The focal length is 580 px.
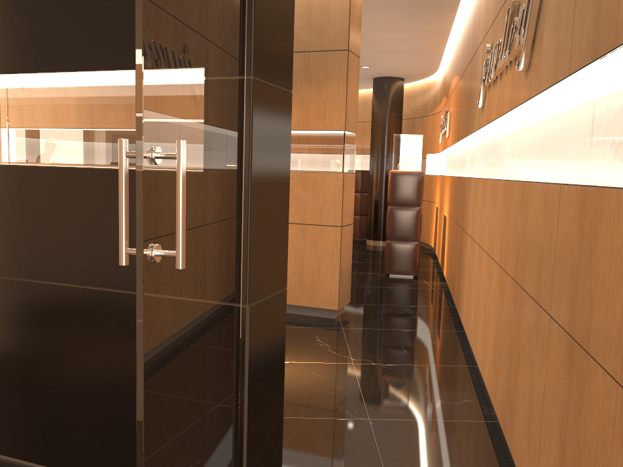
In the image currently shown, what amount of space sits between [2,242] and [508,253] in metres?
2.58

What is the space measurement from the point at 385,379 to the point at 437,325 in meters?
1.69

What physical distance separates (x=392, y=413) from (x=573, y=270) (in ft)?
6.21

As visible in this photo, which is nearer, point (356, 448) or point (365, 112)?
point (356, 448)

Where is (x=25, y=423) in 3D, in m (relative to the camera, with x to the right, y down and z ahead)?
(-1.35, 0.89, 2.73)

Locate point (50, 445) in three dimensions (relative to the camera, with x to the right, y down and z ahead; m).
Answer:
(-1.21, 0.98, 2.69)

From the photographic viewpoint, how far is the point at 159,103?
1.44 m

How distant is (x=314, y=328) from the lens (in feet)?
17.8

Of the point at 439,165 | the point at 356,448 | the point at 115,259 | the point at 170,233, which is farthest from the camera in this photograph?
the point at 439,165

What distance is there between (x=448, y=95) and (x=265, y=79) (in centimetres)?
707

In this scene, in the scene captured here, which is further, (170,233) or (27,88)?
(27,88)

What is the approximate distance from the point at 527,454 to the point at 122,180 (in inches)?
82.4

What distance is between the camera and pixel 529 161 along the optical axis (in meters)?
2.82

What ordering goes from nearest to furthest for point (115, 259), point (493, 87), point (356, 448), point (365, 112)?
point (115, 259), point (356, 448), point (493, 87), point (365, 112)

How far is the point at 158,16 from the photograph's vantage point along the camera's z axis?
4.62 feet

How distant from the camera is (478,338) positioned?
4257 mm

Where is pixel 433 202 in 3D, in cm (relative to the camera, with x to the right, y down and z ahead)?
(231, -59, 1098)

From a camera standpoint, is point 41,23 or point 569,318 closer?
point 569,318

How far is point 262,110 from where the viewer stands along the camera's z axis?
2.27 m

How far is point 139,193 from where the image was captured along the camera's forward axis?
54.1 inches

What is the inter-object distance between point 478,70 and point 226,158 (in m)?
3.77

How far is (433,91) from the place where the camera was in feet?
36.6

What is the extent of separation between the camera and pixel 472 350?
4901mm
